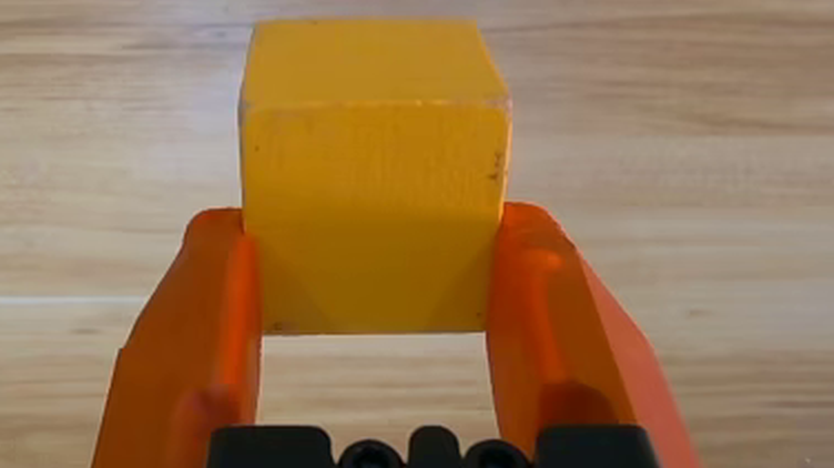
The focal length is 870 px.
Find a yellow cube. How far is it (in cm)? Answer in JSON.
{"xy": [371, 116], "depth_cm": 12.5}
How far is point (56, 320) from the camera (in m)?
0.331
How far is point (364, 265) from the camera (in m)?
0.138
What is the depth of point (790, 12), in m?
0.285
